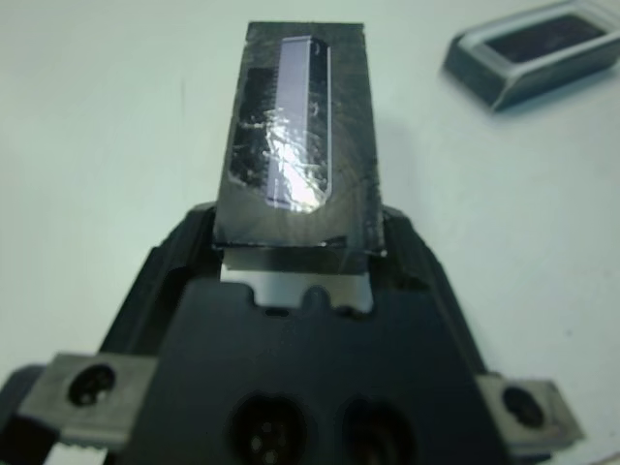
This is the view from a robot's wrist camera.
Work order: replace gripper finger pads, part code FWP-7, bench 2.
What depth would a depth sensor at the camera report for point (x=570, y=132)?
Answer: About 16.3 cm
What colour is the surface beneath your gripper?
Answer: White or very pale grey
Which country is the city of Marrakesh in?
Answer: Marrakesh is in Morocco.
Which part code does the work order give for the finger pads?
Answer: The part code for the finger pads is FWP-7.
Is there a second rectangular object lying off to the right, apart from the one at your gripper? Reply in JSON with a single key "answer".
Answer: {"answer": "yes"}
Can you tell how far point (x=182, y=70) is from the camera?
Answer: About 20.6 cm
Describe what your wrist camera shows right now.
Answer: A dark rectangular block with a shiny, reflective top sits at the end of my black gripper, above a pale surface. Another rectangular object with a dark panel and a lighter border lies at the upper right. The picture is a little blurry, and screw holes show on the gripper near the bottom.
